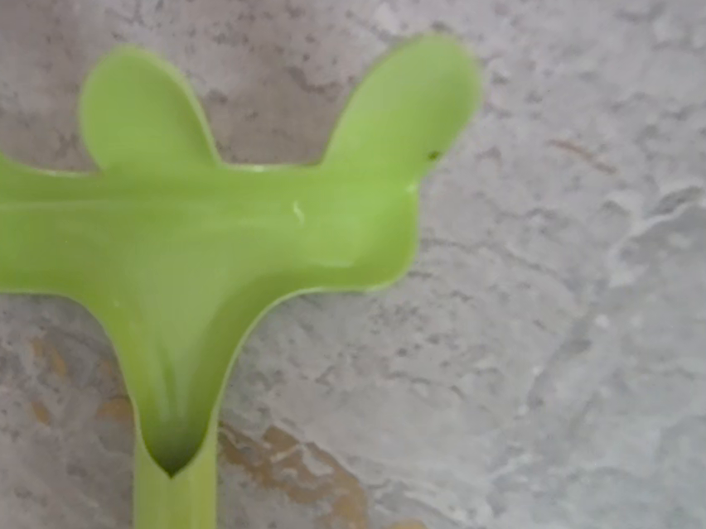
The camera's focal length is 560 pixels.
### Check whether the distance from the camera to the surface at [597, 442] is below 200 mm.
yes

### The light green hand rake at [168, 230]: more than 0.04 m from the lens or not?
yes

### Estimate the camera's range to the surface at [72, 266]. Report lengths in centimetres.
Somewhere near 8.4 cm.

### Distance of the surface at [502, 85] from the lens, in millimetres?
It's roughly 107 mm from the lens.

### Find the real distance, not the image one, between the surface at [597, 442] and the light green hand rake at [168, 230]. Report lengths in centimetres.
About 7.7 cm.

